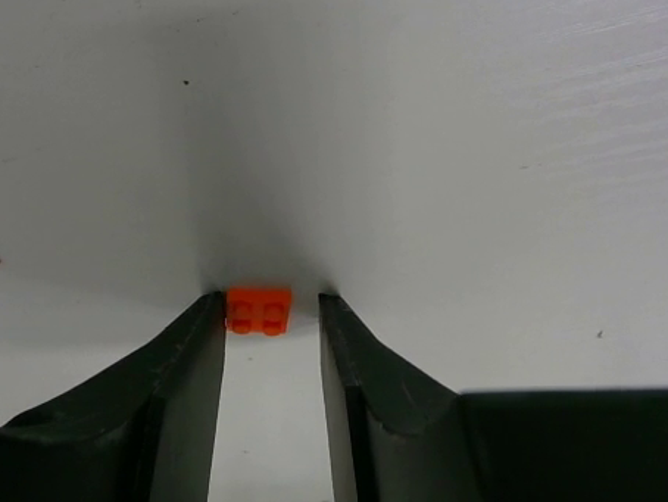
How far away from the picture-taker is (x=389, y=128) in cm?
10.2

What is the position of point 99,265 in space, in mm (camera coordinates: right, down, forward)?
(-55, 3, 132)

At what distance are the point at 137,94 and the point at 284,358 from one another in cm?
9.8

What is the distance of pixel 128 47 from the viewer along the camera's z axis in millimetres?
87

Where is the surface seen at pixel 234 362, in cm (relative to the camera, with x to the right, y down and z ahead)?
(-3.0, 3.4, 17.3)

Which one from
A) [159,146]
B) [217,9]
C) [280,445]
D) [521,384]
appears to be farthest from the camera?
[280,445]

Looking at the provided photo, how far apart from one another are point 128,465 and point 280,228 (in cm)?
7.0

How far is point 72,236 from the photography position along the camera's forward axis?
0.12 meters

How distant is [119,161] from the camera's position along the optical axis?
4.15 inches

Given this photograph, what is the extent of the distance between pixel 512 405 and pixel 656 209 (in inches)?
4.16

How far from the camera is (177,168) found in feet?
0.35

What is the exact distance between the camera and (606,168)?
112 millimetres

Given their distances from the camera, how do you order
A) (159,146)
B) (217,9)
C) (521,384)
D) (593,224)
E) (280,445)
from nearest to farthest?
(217,9), (159,146), (593,224), (521,384), (280,445)

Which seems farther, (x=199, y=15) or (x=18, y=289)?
(x=18, y=289)

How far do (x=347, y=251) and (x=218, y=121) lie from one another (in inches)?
1.78

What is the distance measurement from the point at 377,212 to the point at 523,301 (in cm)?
5.3

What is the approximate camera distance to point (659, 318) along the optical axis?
0.16 meters

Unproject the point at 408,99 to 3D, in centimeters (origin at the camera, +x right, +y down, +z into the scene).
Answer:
(1.2, -2.5, 9.7)

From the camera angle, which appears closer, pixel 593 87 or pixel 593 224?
pixel 593 87

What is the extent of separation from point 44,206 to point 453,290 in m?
0.10

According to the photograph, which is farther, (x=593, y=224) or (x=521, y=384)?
(x=521, y=384)

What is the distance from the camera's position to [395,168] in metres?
0.11

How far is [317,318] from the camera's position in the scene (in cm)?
15.4
